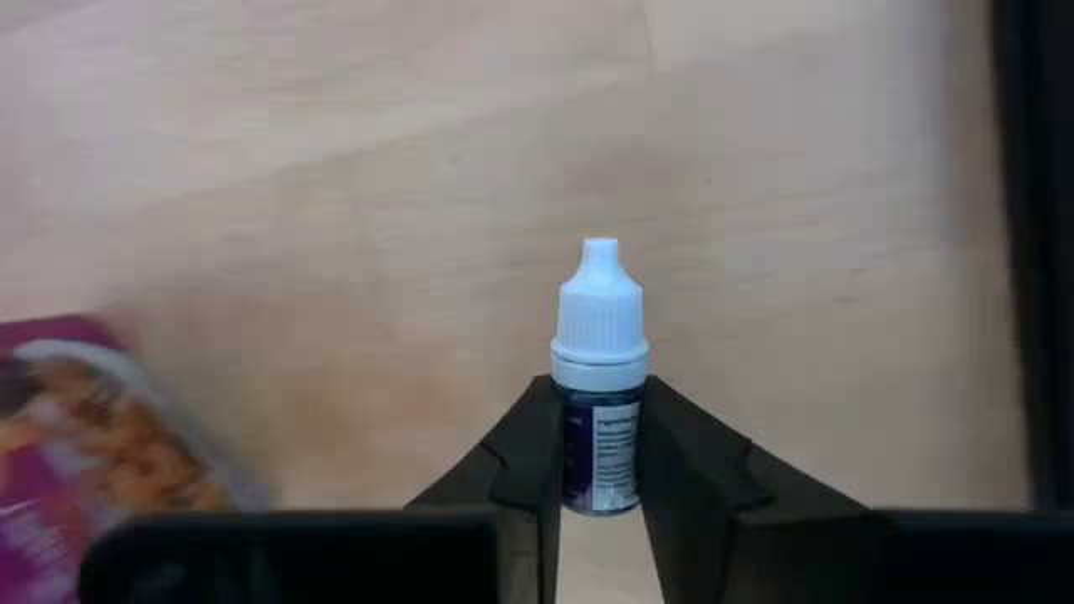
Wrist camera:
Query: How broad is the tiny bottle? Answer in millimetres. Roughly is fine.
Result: 16 millimeters
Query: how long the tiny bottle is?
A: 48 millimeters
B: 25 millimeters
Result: A
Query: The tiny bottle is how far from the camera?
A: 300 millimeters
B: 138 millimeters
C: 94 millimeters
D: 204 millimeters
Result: C
